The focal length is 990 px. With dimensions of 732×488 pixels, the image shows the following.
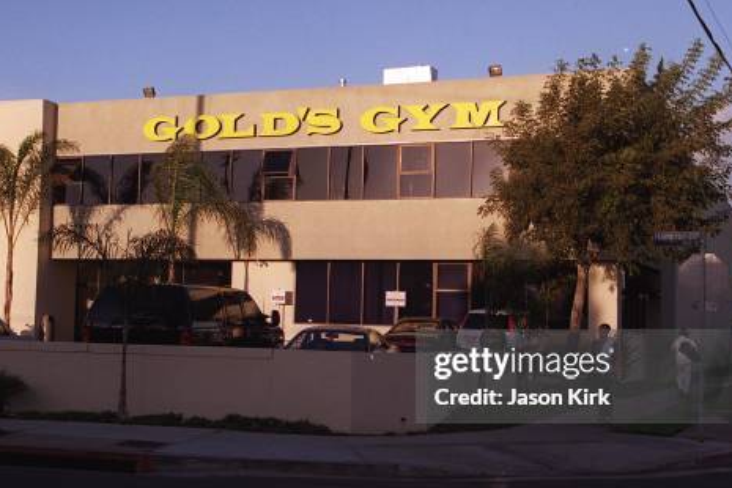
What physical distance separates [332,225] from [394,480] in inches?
716

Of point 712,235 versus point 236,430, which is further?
point 712,235

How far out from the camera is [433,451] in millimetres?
13024

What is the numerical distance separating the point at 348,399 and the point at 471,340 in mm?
6933

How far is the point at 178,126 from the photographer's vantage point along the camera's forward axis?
3075 centimetres

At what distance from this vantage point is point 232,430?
1420cm

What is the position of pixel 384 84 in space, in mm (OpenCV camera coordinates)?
(550, -4689, 29232)

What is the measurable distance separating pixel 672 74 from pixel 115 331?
11.3 m

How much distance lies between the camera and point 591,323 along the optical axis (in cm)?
2607

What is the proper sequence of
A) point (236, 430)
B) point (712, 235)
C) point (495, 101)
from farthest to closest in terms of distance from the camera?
point (495, 101) > point (712, 235) > point (236, 430)

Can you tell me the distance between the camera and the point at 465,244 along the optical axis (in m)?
27.5

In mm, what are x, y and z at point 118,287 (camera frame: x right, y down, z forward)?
(-3954, 691, 15694)

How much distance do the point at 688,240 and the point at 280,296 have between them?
39.7 feet

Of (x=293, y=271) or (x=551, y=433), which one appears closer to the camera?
(x=551, y=433)

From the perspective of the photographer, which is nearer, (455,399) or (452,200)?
(455,399)

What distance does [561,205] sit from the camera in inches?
767

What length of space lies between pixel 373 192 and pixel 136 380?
14.6 metres

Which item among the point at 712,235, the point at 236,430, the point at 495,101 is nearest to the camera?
the point at 236,430

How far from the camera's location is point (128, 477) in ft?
35.6

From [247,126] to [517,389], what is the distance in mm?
16544

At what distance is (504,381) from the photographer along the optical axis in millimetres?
15660

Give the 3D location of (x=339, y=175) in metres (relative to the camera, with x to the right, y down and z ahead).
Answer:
(-0.79, -2.01, 29.16)

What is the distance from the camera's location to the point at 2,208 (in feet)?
98.4
